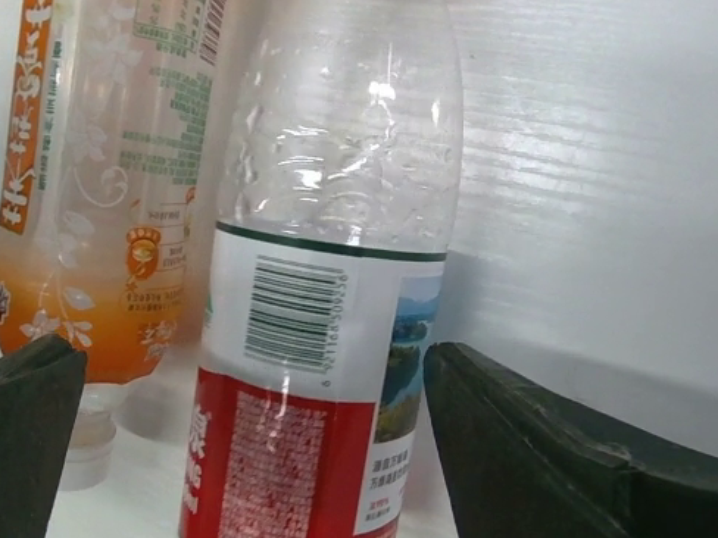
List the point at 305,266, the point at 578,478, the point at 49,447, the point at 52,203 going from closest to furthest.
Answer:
the point at 578,478 → the point at 49,447 → the point at 305,266 → the point at 52,203

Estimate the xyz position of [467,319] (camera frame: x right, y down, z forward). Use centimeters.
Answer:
(3.2, 1.6, 20.2)

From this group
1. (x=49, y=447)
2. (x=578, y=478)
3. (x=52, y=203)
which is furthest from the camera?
(x=52, y=203)

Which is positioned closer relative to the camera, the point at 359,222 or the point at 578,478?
the point at 578,478

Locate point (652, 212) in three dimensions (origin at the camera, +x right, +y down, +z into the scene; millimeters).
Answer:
(78, -15, 184)

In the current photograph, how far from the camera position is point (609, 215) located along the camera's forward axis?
0.616 ft

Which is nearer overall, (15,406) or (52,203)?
(15,406)

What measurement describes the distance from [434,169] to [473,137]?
0.033 metres

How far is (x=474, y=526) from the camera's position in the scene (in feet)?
0.397

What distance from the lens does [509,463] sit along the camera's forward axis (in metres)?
0.104

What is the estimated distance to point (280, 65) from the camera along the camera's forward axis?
0.165 m

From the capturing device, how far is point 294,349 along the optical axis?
154mm

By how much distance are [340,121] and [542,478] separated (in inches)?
3.88

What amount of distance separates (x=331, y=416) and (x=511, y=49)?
11.8 cm

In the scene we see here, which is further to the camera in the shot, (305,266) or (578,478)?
(305,266)

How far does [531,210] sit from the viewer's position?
0.194 meters

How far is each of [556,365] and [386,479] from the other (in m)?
0.063

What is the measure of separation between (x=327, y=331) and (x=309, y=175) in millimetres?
38

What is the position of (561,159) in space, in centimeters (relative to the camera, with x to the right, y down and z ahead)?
(5.6, -3.1, 19.0)

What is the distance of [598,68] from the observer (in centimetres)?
18.6

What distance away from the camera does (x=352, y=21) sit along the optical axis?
16.4 centimetres

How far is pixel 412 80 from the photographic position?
0.555 feet

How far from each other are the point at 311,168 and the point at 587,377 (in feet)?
0.330
